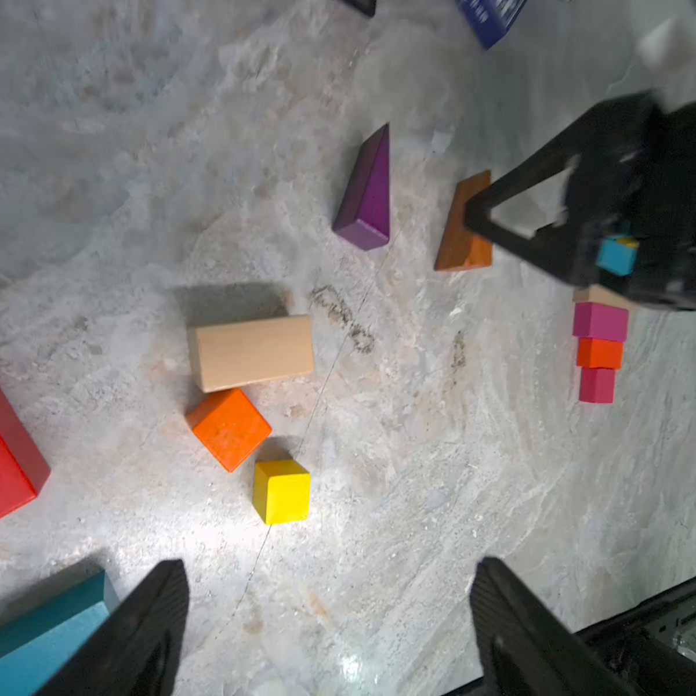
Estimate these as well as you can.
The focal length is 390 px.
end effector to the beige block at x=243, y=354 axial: 0.11 meters
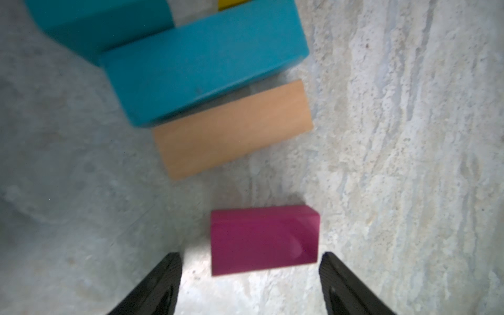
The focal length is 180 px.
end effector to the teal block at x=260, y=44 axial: 0.03 meters
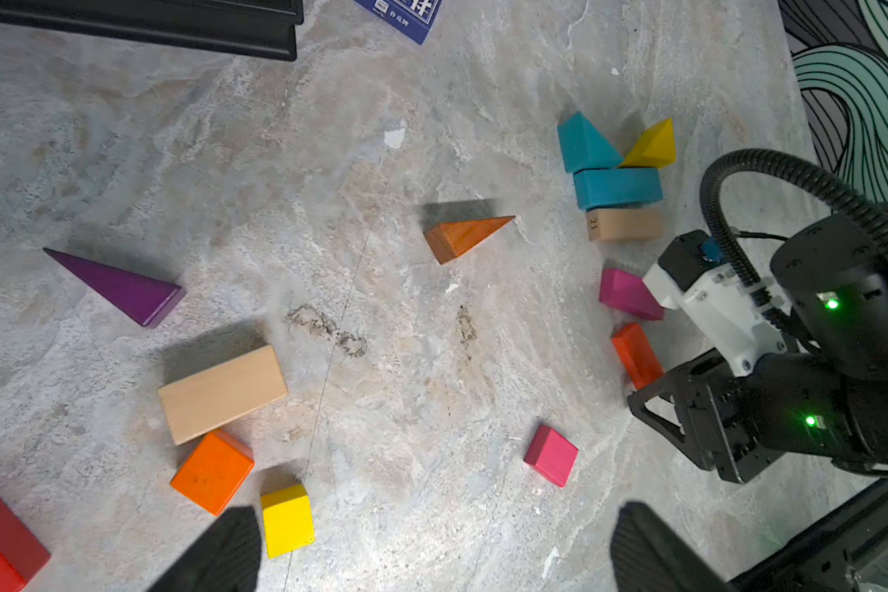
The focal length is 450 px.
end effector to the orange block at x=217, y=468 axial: 0.10 meters
